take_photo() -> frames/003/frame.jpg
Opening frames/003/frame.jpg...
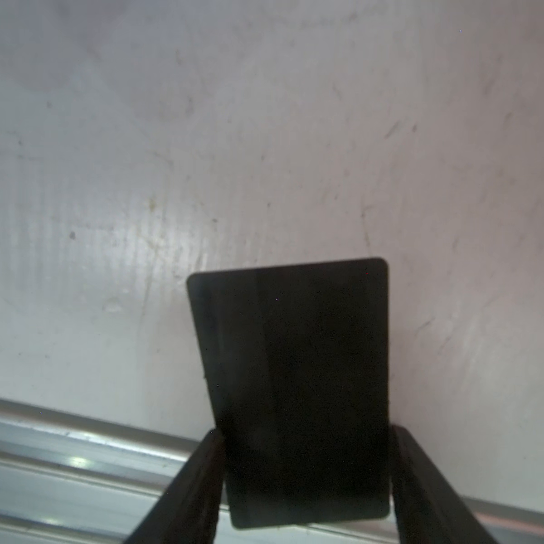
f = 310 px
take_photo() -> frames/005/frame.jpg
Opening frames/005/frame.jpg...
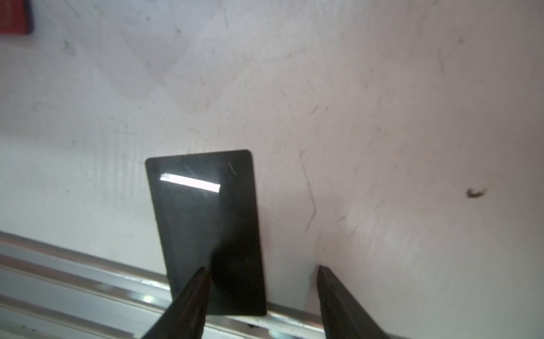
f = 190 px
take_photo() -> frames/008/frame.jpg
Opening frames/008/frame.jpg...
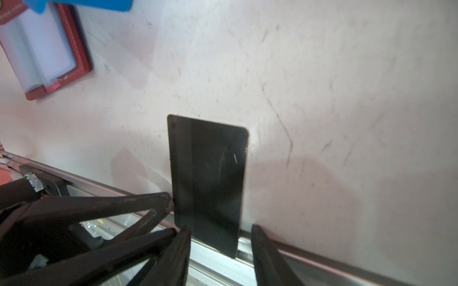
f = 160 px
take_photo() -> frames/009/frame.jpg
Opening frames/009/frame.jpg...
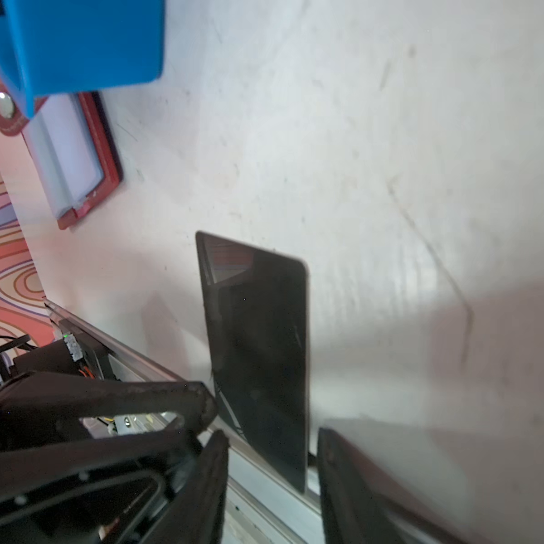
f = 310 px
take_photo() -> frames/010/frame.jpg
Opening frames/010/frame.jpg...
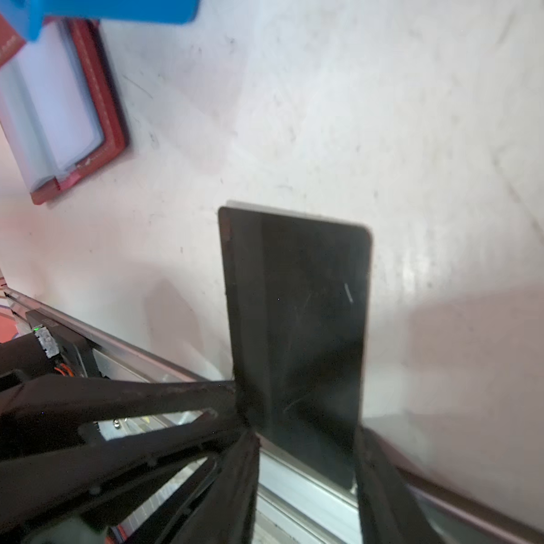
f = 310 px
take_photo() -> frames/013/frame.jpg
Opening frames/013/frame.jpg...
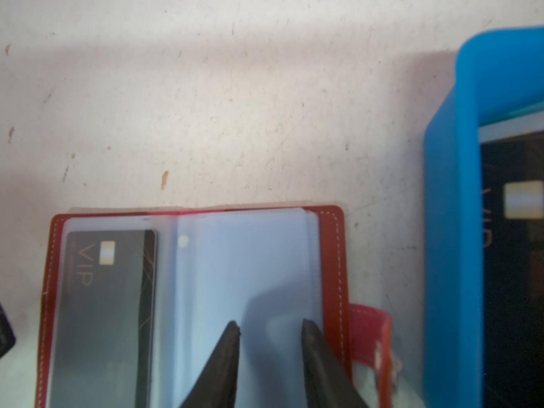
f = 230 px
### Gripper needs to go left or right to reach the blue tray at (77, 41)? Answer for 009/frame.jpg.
Left

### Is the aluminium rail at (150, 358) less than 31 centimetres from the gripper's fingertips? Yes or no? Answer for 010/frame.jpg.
Yes

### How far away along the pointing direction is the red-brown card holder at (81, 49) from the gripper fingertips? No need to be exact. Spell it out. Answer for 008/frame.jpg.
Seven centimetres

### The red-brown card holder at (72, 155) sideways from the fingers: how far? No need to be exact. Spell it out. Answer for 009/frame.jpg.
Left: eleven centimetres

